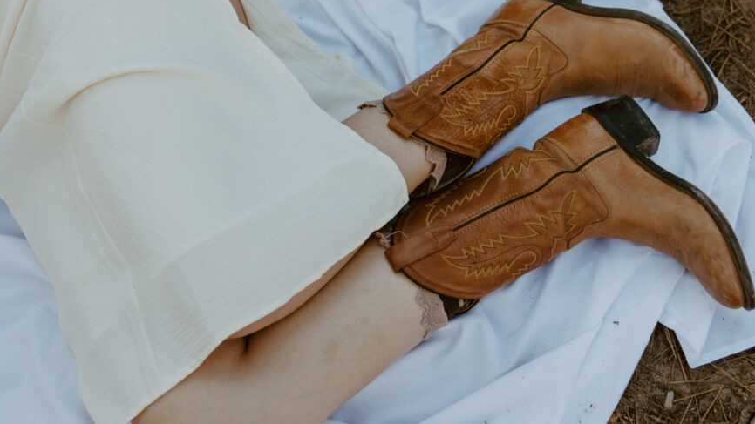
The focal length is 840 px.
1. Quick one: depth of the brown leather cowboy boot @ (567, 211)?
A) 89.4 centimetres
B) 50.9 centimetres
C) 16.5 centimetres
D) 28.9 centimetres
A
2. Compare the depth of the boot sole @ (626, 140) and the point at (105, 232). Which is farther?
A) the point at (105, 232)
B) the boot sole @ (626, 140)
B
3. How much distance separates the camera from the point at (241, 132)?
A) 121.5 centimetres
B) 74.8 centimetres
B
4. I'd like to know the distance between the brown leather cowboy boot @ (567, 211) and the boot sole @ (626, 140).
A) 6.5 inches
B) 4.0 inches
B
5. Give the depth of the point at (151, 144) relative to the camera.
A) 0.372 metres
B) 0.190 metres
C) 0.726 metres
C
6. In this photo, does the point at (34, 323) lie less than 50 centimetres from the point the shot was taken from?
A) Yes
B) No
B
